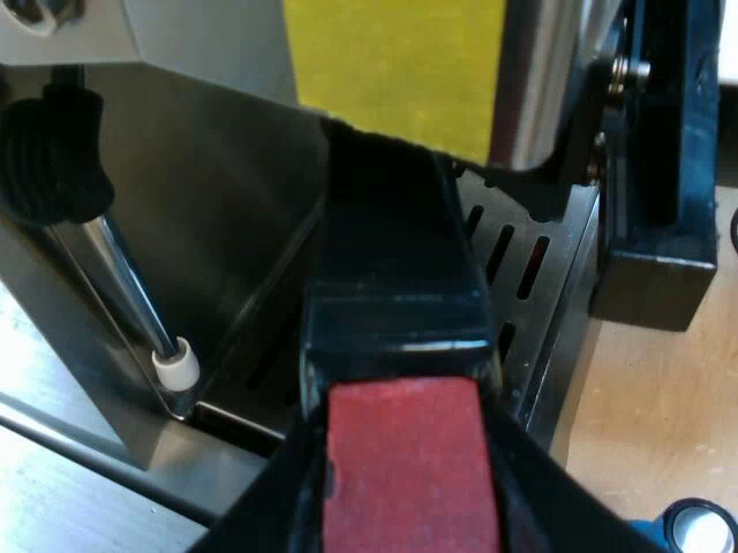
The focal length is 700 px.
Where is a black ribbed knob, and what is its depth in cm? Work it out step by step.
Pixel: (52, 154)
Opposite edges: (53, 81), (58, 222)
Apparent size = √((58 − 53)² + (222 − 81)²) = 141 px
Real size ≈ 3.0 cm
Distance from the camera = focal length × real size ÷ apparent size = 700 × 3.0 ÷ 141 = 14.9 cm
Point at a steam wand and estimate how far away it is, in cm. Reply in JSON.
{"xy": [133, 287], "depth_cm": 19.0}
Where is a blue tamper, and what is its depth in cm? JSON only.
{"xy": [692, 529], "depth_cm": 21.2}
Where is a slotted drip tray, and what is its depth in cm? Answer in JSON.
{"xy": [518, 260], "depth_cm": 29.3}
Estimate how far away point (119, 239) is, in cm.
17.8
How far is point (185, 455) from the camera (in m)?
0.244
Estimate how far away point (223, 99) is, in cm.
22.0
